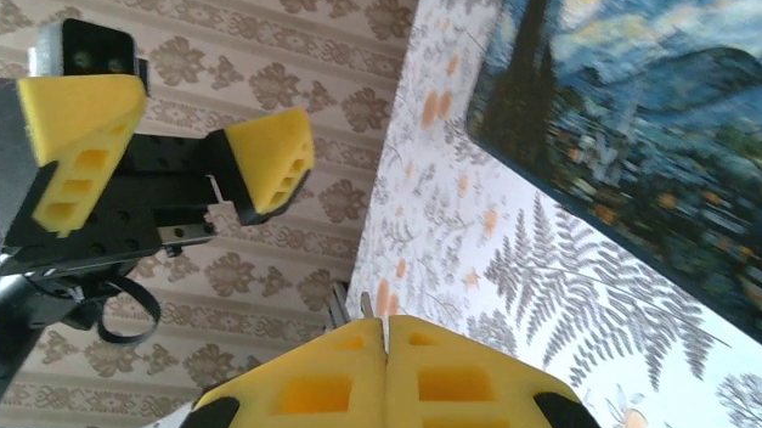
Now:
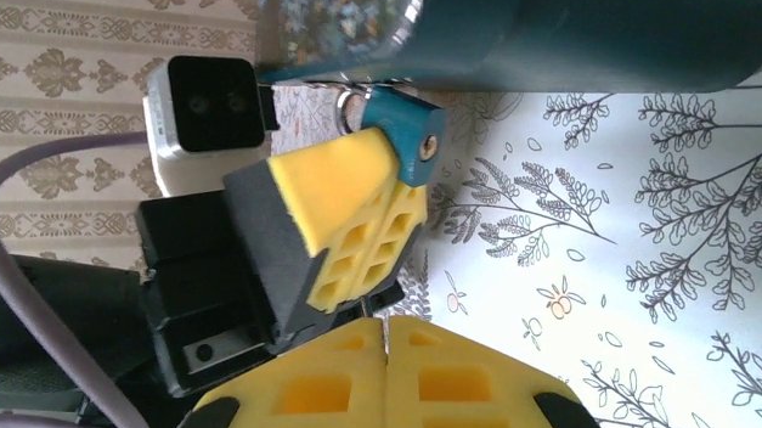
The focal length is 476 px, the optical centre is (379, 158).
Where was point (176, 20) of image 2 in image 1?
out of view
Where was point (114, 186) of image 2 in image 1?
[232, 88]
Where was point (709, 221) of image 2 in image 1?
out of view
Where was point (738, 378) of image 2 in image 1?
out of view
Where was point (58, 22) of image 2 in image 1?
out of view
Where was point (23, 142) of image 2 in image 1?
[158, 24]
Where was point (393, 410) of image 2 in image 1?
on the gripper
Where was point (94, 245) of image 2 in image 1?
hidden
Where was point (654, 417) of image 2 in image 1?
out of view
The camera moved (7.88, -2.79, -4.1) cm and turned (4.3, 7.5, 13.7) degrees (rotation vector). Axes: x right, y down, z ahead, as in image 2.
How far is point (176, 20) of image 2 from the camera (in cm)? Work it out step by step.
Same point in image 1: out of view, so can't triangulate
Depth ≈ 71.9 cm
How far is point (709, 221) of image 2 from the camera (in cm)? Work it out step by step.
Same point in image 1: out of view, so can't triangulate
Depth ≈ 9.9 cm
